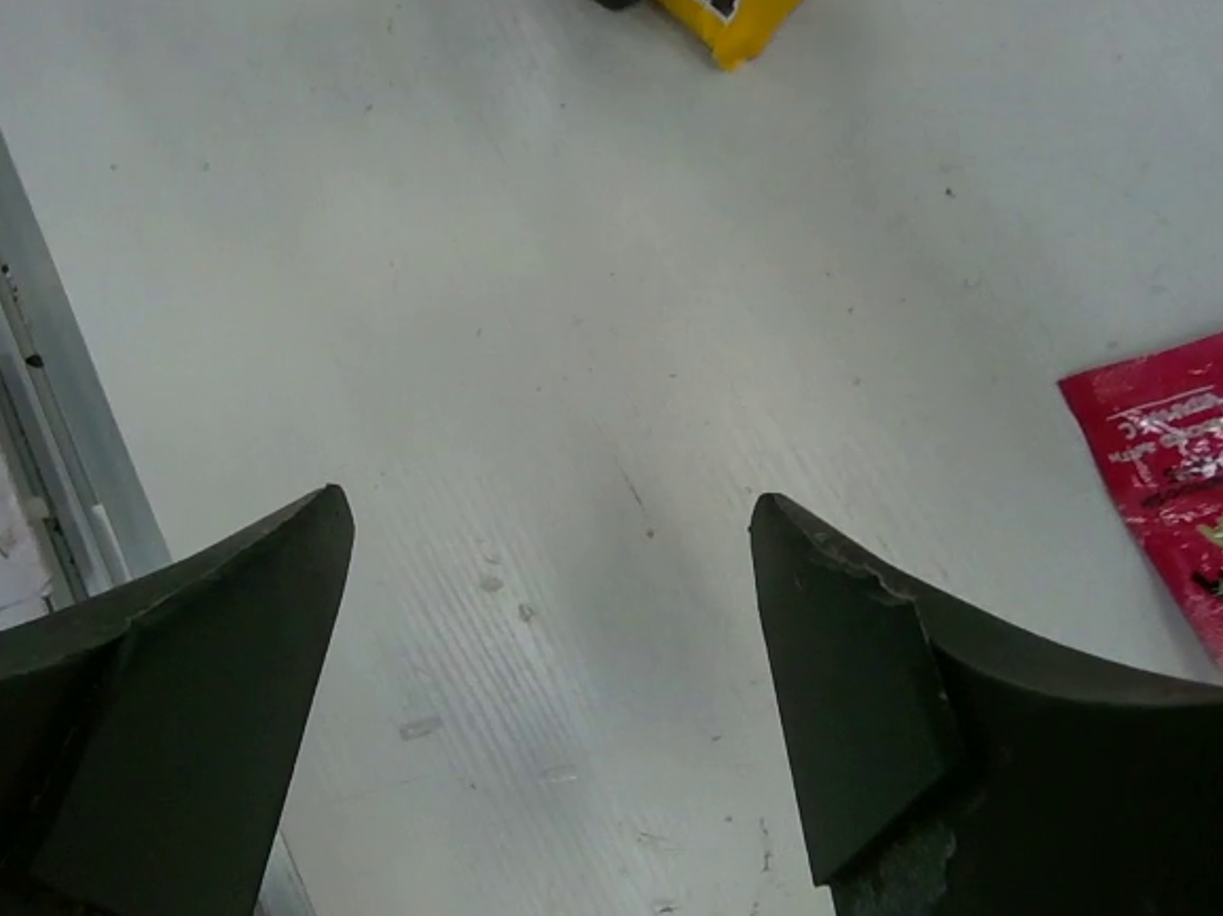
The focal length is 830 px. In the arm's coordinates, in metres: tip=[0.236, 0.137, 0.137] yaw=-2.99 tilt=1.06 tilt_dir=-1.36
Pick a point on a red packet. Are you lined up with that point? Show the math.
Red packet: at (1169, 419)
Spot straight below the gripper: (606, 534)
Gap right in the picture ~ 0.171 m
Gap up in the picture ~ 0.034 m
Picture right, in the arm's axes = (cos(yaw), sin(yaw)) = (cos(-2.99), sin(-2.99)) = (-0.989, -0.151)
Picture up, in the arm's axes = (-sin(yaw), cos(yaw)) = (0.151, -0.989)
Move = gap right * picture right + gap up * picture up = 0.171 * (-0.989, -0.151) + 0.034 * (0.151, -0.989) = (-0.164, -0.059) m
Target = tip + move = (0.236, 0.137) + (-0.164, -0.059) = (0.072, 0.078) m
Length of the move = sqrt((-0.164)**2 + (-0.059)**2) = 0.174 m
Lined up (within 0.02 m)? 0.174 >= 0.02, so no
